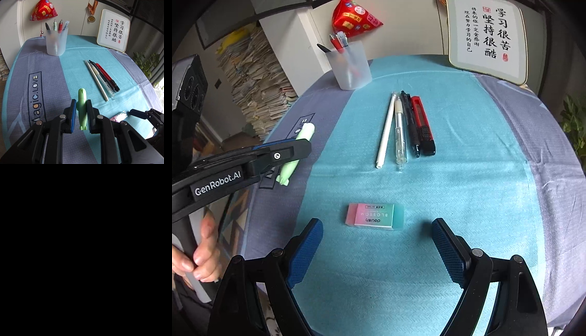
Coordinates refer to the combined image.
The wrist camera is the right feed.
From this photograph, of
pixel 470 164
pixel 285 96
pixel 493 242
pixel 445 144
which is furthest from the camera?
pixel 285 96

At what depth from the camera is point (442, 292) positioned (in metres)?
0.087

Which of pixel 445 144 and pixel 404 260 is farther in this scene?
pixel 445 144

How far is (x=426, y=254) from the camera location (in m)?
0.106

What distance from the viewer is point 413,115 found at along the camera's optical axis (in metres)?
0.191

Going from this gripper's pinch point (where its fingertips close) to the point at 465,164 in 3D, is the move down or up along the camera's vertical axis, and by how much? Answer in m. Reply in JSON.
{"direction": "up", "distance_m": 0.048}

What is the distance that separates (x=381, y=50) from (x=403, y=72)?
393mm

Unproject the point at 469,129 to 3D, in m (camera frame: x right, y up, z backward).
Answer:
(0.110, 0.057, -0.164)

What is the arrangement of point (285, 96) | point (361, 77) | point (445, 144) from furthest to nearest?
1. point (285, 96)
2. point (361, 77)
3. point (445, 144)

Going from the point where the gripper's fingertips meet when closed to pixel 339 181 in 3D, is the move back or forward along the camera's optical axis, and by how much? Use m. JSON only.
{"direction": "forward", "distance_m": 0.033}

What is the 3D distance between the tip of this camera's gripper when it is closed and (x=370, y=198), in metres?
0.024

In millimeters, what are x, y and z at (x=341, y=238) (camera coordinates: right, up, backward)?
(-32, -54, -129)

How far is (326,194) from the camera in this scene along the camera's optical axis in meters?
0.158

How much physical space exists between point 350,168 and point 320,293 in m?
0.129

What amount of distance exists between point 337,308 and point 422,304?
0.068 meters

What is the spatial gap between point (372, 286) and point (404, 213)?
66mm

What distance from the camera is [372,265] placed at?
111 mm

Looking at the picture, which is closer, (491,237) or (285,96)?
(491,237)

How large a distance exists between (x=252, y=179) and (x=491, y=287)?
18.1cm

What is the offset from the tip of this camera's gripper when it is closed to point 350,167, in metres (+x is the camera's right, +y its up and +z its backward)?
(-0.030, 0.046, -0.041)

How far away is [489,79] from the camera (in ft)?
0.727

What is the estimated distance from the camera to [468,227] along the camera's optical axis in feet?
0.356

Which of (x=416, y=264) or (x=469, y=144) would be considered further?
(x=469, y=144)

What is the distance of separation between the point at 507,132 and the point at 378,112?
0.183 meters

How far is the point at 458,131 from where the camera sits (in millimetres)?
165

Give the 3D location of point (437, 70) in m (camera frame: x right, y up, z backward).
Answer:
(0.128, 0.229, -0.271)

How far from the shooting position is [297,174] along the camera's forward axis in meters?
0.185
